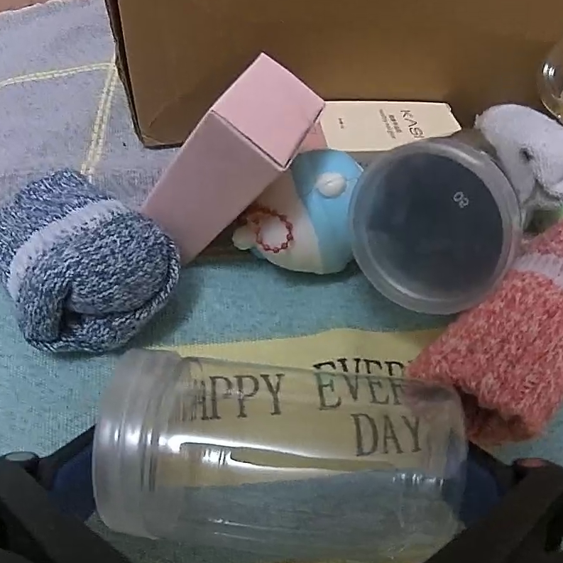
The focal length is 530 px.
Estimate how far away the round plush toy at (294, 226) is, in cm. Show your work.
Actual span ≈ 4.1 cm
Opposite edges: (290, 269), (302, 153)
Span in pixels = √((302 − 290)² + (269 − 153)²) = 117 px
Distance from the camera = focal length × actual span / span in pixels = 530 × 4.1 / 117 = 18.6 cm
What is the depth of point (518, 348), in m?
0.13
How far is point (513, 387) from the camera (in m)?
0.12
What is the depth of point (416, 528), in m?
0.10
